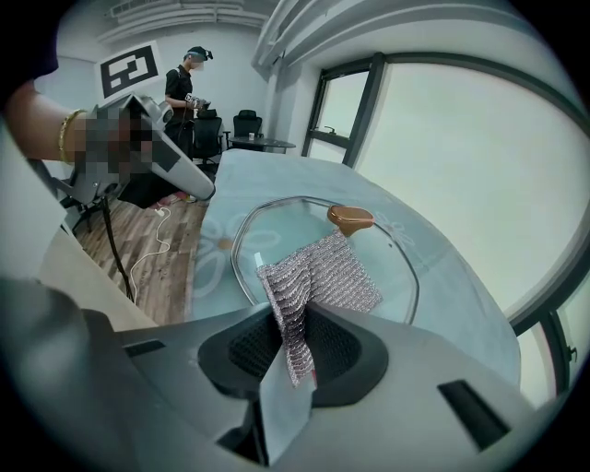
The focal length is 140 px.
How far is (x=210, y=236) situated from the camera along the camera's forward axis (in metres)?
0.191

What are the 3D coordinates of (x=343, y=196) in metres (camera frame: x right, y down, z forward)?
(0.155, -0.115, 0.407)

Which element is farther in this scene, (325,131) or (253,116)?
(253,116)

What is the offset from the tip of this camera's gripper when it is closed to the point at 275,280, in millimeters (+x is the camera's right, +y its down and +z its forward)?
(-6, -20, -12)

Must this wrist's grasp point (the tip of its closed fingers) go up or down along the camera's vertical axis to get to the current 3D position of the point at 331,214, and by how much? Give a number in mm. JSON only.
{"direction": "up", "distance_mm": 77}

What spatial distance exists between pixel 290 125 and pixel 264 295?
2.099 meters

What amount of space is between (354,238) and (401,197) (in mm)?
927

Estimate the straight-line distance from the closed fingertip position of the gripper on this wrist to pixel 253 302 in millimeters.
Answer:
51

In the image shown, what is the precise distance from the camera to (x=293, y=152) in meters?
1.871

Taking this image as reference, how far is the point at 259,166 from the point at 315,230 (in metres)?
0.374

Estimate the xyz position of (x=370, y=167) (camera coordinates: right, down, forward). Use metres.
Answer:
(0.672, -0.580, 1.054)

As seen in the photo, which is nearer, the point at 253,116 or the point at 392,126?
the point at 392,126

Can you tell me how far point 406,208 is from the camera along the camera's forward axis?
496mm

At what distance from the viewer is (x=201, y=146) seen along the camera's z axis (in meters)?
2.015

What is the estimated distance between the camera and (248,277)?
0.158m

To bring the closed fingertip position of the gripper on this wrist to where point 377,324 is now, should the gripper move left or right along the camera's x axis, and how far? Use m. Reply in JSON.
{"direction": "right", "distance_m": 0.051}

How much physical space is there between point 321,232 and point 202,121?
2981 mm

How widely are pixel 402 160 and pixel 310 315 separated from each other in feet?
3.887

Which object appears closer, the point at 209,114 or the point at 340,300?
the point at 340,300

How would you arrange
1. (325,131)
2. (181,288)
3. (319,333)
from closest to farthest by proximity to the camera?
(319,333)
(181,288)
(325,131)

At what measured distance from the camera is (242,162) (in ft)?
1.597

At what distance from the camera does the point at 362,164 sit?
111.8 cm

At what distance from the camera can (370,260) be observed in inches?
8.61

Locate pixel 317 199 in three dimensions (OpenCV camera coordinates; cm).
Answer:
(6.2, -8.7, 34.4)

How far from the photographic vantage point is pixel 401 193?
83.6cm

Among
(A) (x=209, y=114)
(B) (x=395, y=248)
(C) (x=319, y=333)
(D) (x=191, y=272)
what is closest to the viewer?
(C) (x=319, y=333)

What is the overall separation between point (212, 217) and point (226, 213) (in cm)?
2.6
